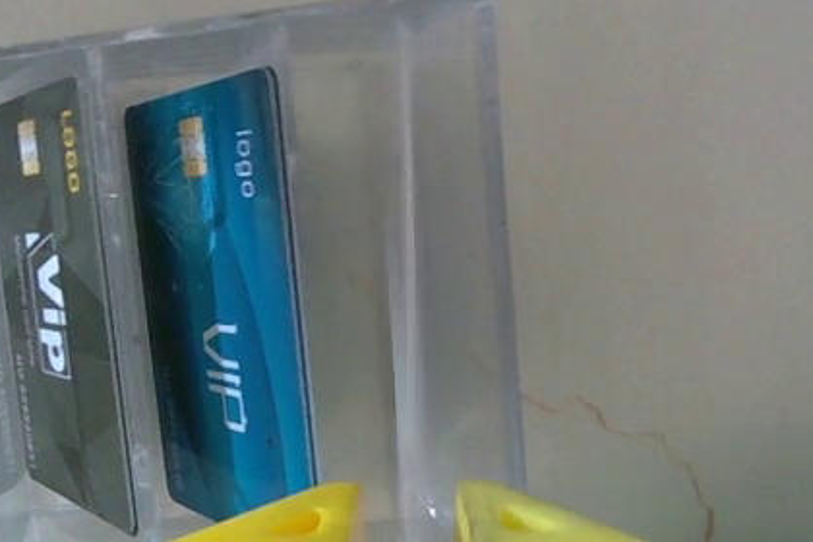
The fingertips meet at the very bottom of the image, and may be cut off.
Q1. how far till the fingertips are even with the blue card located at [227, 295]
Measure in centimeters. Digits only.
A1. 5.0

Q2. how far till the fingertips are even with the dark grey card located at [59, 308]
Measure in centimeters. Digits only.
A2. 6.1

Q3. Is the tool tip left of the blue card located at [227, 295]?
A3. nope

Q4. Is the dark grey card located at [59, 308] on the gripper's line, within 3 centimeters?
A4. nope

